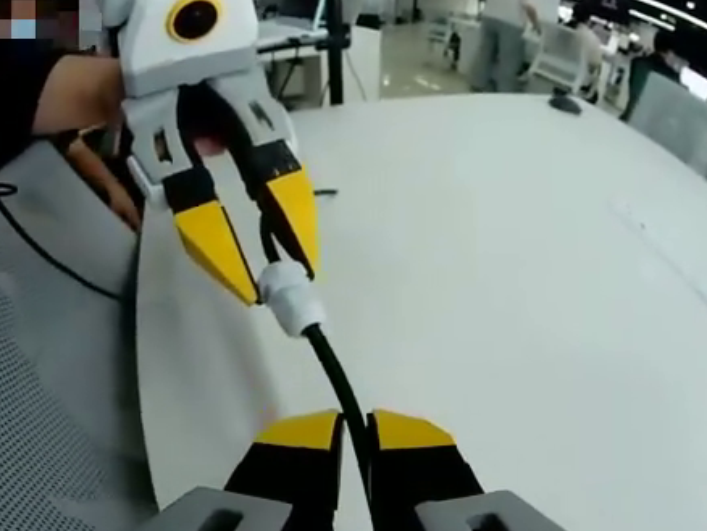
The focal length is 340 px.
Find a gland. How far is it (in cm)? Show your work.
Location: (288, 299)
Edge pixels: (272, 310), (311, 284)
Span in pixels = sqrt((311 - 272)^2 + (310 - 284)^2) = 47 px
Real span ≈ 1.9 cm
Distance = focal length * real span / span in pixels = 340 * 1.9 / 47 = 13.7 cm
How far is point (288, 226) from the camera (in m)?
0.158
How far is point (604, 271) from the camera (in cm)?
28.1
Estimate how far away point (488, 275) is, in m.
0.287
